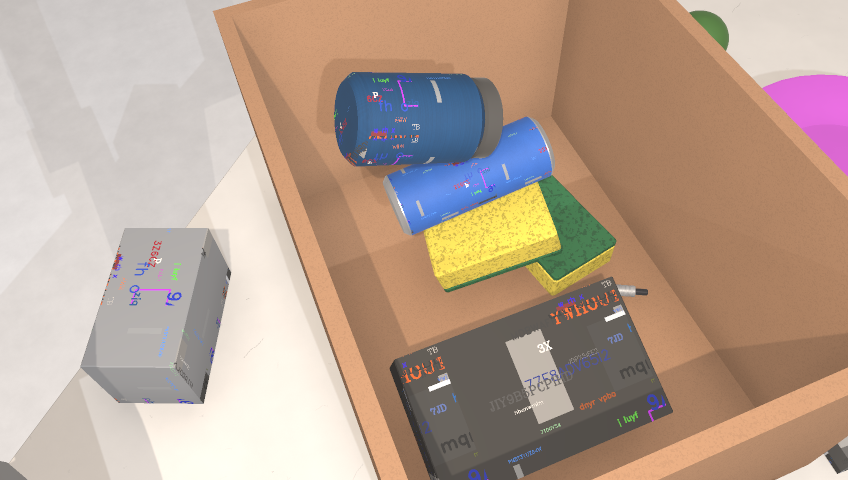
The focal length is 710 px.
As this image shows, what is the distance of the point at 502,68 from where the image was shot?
0.644m

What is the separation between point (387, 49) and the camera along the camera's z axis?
22.66 inches

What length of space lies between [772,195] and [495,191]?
20.2cm

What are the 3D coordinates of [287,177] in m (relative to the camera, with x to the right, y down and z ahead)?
(-0.080, -0.037, 0.413)

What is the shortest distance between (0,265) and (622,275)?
136.9cm

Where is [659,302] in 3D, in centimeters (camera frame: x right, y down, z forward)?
(20.0, 5.3, 60.1)

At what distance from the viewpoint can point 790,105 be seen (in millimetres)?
708

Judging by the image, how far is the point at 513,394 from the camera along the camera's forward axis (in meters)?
0.479

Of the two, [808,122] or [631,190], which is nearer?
[631,190]

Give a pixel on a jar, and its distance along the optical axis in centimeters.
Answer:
(416,118), 48.3 centimeters

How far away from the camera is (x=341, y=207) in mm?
671

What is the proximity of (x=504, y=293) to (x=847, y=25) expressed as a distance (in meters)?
0.526

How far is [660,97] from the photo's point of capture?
0.527 m

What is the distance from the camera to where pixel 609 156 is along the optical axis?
63.5cm

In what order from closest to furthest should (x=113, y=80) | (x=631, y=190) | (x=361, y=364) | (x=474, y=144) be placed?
(x=361, y=364)
(x=474, y=144)
(x=631, y=190)
(x=113, y=80)

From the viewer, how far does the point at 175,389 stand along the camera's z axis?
1.786 feet

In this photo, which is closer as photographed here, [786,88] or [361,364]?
[361,364]

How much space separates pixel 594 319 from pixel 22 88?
5.803ft
